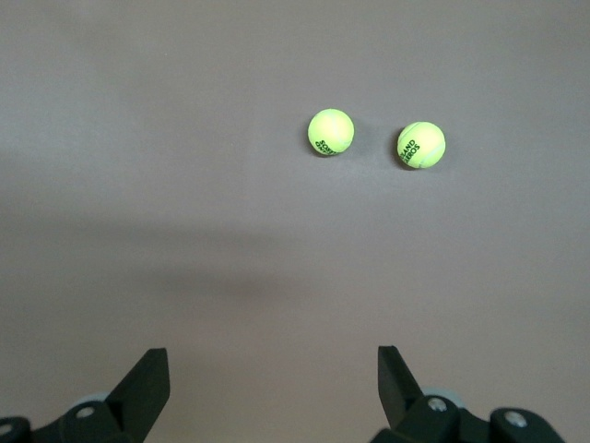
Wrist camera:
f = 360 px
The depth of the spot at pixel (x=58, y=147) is 0.58 m.
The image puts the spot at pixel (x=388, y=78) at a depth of 0.56 m.
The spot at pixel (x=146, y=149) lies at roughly 0.58 m from the camera.
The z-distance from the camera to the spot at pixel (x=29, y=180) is 0.59 m.
